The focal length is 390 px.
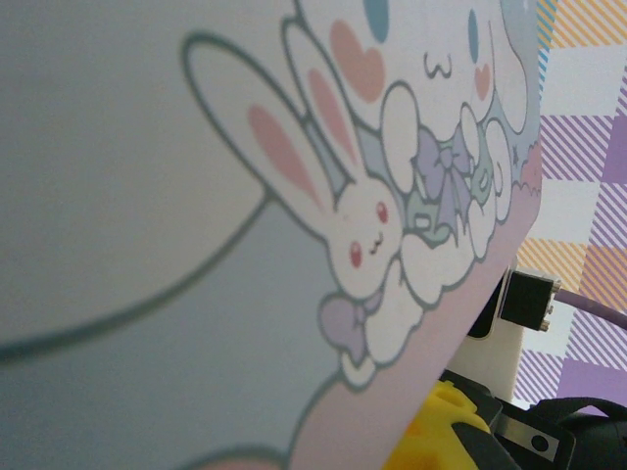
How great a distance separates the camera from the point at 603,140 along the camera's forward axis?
0.514m

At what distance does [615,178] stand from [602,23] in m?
0.204

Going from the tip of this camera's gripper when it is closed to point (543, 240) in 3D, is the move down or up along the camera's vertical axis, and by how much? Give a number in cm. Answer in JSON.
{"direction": "up", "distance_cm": 2.9}

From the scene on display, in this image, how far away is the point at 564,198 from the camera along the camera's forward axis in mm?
544

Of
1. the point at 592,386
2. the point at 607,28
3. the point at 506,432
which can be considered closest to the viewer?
the point at 506,432

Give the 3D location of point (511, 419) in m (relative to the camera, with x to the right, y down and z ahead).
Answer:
(0.087, 0.078, 0.163)

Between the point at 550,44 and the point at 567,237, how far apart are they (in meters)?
0.270

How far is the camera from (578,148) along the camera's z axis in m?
0.528

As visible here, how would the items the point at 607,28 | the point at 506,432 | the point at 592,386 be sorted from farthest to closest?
1. the point at 592,386
2. the point at 607,28
3. the point at 506,432

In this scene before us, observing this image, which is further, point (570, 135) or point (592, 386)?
point (592, 386)

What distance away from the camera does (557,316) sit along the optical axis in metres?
0.571

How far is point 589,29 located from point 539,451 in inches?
22.48

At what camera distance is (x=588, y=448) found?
200mm

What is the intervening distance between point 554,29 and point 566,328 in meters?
0.425

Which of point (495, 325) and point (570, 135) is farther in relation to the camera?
point (570, 135)

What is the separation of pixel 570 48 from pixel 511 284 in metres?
0.515

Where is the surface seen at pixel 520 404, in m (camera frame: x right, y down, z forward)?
(0.342, 0.271, 0.612)

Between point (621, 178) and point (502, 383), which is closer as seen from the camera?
point (502, 383)

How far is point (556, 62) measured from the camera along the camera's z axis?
0.523m

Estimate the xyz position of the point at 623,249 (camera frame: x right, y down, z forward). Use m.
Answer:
(0.435, 0.018, 0.525)

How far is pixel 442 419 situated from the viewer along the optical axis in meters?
0.063

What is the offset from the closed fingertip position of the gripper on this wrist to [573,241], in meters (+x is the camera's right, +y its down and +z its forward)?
(0.381, -0.028, 0.455)

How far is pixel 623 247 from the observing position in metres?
0.524

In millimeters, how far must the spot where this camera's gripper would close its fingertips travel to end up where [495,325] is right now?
116

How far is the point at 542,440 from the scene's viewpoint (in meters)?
0.160

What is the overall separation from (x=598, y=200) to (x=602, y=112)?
0.388 feet
